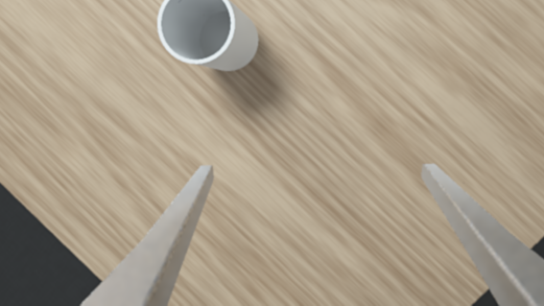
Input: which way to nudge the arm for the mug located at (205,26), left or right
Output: Left
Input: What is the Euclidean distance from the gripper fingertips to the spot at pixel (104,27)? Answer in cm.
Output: 39.5 cm
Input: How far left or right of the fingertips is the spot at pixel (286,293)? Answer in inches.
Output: Left 0.7 in
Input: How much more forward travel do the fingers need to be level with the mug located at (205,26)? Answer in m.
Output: 0.307 m
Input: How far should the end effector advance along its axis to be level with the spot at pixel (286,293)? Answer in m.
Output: 0.216 m
